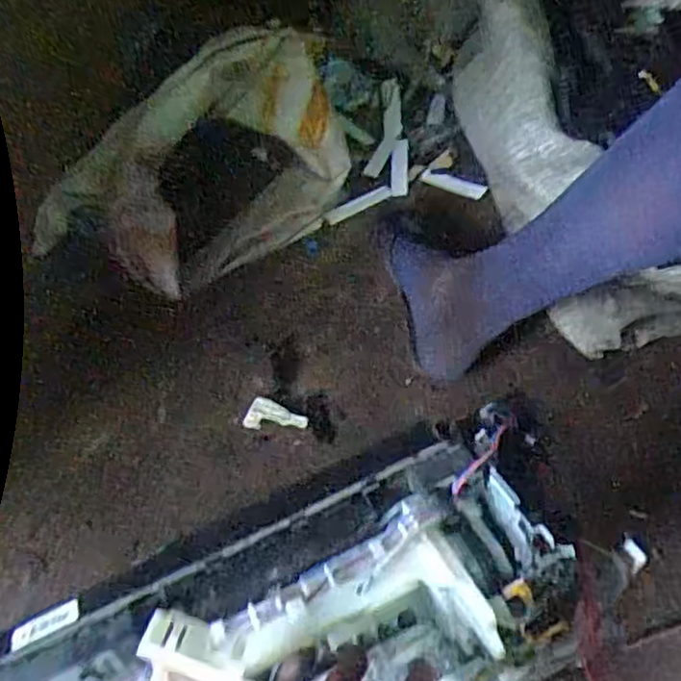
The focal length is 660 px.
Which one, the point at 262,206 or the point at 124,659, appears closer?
the point at 124,659

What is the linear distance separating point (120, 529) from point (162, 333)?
0.24 metres

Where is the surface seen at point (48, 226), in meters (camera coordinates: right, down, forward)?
(-0.347, -0.135, 0.784)

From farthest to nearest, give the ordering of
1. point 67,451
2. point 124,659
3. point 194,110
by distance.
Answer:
point 194,110 > point 67,451 > point 124,659

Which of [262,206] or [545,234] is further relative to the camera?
[262,206]

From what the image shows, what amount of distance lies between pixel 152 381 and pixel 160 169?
0.955ft

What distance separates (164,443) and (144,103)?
43.9 centimetres

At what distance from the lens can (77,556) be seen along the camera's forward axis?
696 mm

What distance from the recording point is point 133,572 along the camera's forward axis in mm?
689

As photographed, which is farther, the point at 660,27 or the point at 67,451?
the point at 660,27

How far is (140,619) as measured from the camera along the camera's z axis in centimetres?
34.1

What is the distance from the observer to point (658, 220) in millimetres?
661

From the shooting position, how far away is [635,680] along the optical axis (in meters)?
0.58

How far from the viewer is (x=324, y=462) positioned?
0.73m

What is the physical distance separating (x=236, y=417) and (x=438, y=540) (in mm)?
456

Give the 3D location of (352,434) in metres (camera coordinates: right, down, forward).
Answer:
(0.014, 0.105, 0.743)

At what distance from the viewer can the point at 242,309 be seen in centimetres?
84.6

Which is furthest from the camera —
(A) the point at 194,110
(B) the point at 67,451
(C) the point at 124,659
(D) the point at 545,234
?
(A) the point at 194,110

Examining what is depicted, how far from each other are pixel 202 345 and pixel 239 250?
0.15 metres

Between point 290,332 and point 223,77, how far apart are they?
34.2 cm

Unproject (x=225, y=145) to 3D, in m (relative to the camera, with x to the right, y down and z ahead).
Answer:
(-0.158, -0.267, 0.906)

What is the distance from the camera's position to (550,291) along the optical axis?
72.0 cm

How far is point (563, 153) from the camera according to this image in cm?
73.7
